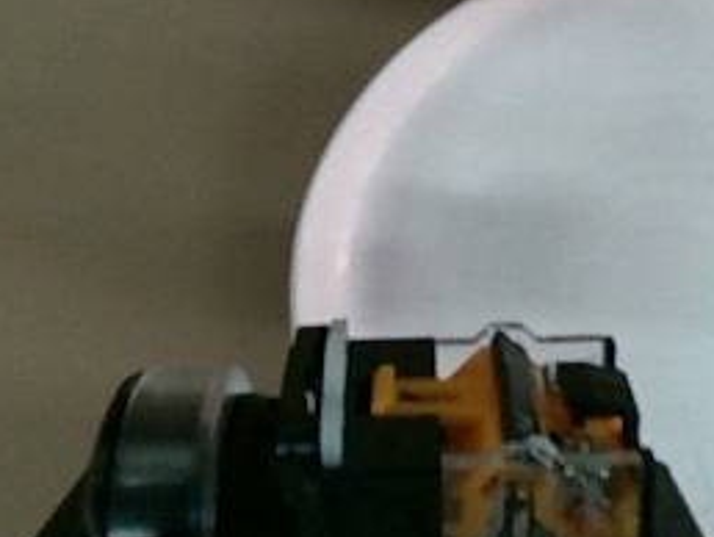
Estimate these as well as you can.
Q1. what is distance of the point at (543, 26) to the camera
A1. It's roughly 24.0 centimeters from the lens.

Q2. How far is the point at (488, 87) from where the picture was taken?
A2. Roughly 24.9 centimeters.

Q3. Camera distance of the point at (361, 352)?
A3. I'd say 14.5 centimeters.

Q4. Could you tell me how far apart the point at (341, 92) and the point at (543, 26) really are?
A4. ~5.3 centimeters

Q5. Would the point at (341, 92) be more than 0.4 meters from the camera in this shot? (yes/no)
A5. no

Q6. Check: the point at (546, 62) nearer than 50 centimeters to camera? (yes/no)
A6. yes

